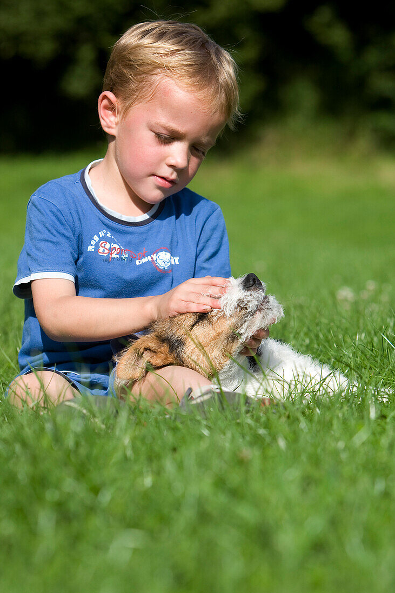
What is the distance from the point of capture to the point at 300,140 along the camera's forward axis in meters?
27.5

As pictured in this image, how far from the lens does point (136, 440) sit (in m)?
2.19

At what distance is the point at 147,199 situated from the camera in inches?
133

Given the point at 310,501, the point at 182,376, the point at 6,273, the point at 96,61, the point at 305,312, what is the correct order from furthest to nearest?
1. the point at 96,61
2. the point at 6,273
3. the point at 305,312
4. the point at 182,376
5. the point at 310,501

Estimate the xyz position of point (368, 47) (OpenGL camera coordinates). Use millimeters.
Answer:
(8234, 11948, -28646)

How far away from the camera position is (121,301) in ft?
9.61

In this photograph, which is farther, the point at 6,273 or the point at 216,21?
the point at 216,21

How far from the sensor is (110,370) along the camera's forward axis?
11.1 ft

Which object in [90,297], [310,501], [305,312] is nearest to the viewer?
[310,501]

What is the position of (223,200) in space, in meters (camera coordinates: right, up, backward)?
(0.89, 3.22, -20.05)

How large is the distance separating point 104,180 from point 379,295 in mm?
3160

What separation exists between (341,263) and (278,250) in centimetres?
228

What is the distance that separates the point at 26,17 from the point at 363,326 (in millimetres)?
25379

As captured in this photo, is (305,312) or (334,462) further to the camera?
(305,312)

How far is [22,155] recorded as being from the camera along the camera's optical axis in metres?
25.8

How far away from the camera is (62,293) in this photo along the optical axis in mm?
3002

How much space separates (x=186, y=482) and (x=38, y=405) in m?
0.97

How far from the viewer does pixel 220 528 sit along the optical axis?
1.63 metres

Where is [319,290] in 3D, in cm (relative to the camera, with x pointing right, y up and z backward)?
(125, 6, -615)

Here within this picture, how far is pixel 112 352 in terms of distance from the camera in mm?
3457

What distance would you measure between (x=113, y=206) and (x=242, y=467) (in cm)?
196

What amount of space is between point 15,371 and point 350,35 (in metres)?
29.4

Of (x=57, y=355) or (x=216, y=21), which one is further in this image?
(x=216, y=21)
